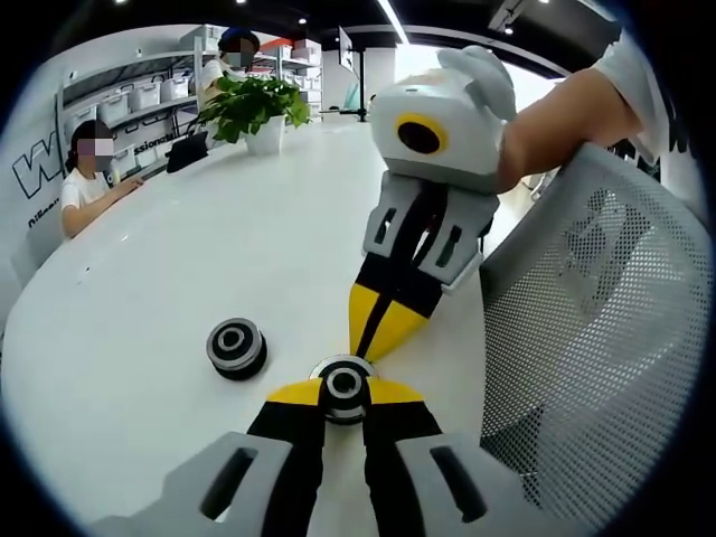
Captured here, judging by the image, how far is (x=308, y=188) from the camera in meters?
0.392

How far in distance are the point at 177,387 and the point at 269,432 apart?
0.122 metres

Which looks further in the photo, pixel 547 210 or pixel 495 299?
pixel 495 299

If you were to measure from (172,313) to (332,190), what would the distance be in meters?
0.306

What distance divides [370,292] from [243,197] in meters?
0.348

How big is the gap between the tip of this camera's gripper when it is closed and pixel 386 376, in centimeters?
3.5

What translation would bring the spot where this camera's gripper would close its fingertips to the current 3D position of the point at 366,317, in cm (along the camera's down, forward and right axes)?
(-3.2, 2.5, 0.4)

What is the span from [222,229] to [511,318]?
361 millimetres

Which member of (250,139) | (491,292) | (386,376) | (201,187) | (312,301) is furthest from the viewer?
(250,139)

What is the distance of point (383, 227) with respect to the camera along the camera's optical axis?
0.153m

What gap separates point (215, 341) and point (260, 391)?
1.77 inches

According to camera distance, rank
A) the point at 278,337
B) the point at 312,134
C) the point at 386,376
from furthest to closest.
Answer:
the point at 312,134 → the point at 278,337 → the point at 386,376

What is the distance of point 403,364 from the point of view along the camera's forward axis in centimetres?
15.1

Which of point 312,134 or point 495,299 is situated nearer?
point 495,299

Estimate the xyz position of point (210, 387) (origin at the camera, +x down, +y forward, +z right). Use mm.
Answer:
(80, 129, -100)

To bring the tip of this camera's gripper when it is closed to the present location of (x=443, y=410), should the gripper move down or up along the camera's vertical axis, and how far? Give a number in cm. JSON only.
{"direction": "down", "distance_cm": 2.8}

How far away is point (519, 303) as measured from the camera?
0.585ft

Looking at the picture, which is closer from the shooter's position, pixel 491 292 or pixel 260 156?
pixel 491 292

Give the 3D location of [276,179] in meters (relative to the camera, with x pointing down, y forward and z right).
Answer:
(-0.191, 0.442, -0.160)

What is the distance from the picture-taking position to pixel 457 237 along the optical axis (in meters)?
0.127

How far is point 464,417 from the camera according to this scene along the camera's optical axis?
0.118m

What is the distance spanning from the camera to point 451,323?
0.177 meters

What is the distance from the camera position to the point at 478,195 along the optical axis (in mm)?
122

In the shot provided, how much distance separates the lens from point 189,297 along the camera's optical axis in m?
0.193

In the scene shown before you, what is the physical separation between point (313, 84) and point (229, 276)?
4.363 meters

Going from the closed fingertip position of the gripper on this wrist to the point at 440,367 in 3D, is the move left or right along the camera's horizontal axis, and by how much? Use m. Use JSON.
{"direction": "right", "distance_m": 0.056}

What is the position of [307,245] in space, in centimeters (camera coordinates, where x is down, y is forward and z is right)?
(-3.0, 25.6, -5.2)
